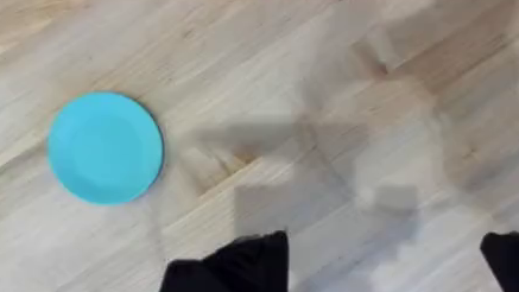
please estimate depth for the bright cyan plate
It's 17.6 inches away.
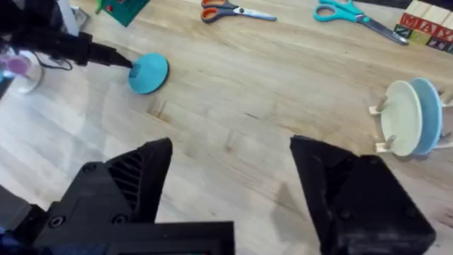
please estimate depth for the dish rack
It's 17.8 inches away.
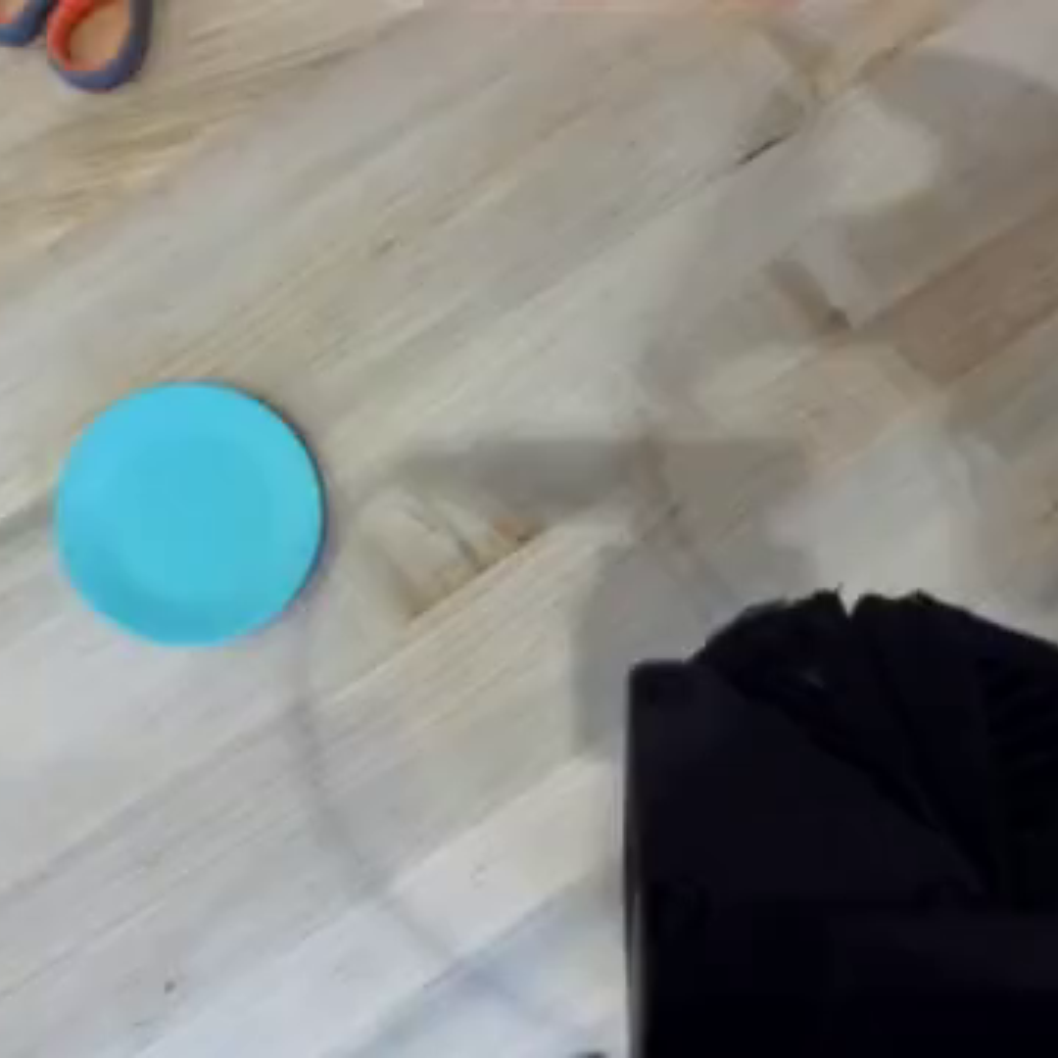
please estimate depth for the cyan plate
It's 18.5 inches away.
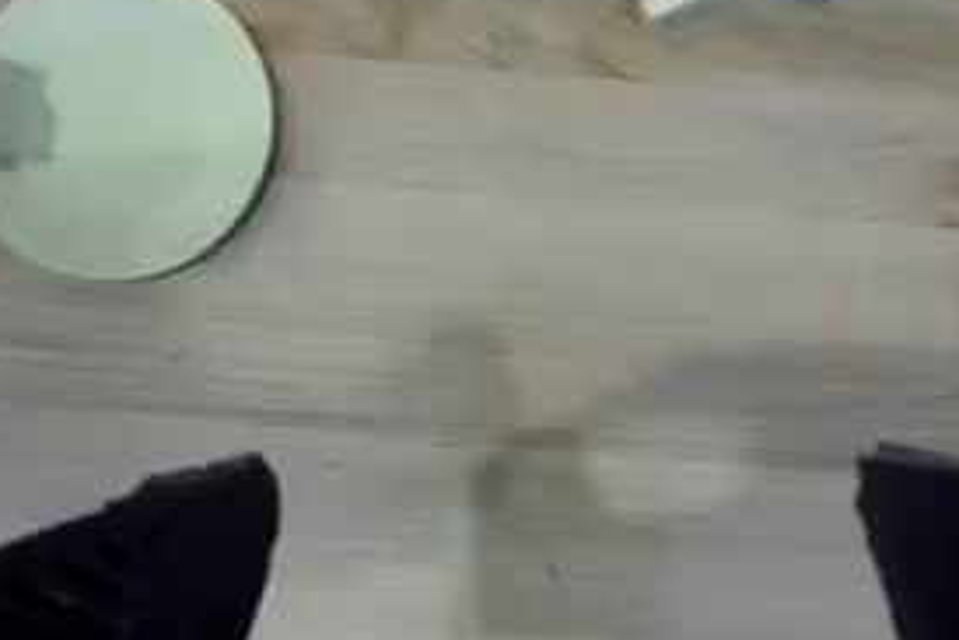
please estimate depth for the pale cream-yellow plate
It's 18.4 inches away.
